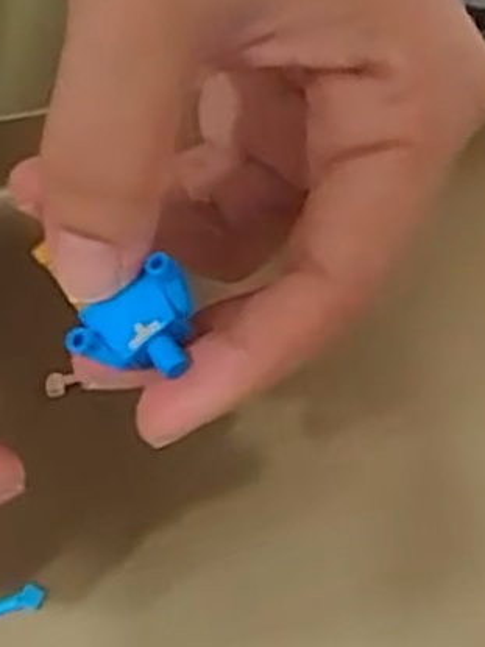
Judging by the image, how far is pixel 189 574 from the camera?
23.4 centimetres

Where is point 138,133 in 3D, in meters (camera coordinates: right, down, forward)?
(-0.015, -0.028, 0.156)

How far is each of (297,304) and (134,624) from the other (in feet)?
0.32

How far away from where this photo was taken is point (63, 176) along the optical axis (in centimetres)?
16.1

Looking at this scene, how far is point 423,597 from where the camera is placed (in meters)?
0.23

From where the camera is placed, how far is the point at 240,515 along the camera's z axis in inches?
9.46

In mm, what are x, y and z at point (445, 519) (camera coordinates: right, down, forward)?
(47, 46, 239)

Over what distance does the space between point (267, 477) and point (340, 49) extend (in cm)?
11.4

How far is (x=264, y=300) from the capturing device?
17.3 centimetres

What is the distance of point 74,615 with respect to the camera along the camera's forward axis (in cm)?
23.0

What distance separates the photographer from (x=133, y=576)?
234 mm

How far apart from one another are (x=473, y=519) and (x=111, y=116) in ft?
0.44

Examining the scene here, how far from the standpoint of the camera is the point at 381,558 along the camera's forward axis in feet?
0.77

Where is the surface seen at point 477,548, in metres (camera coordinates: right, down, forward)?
(0.054, 0.052, 0.236)

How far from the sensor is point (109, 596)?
0.23 m
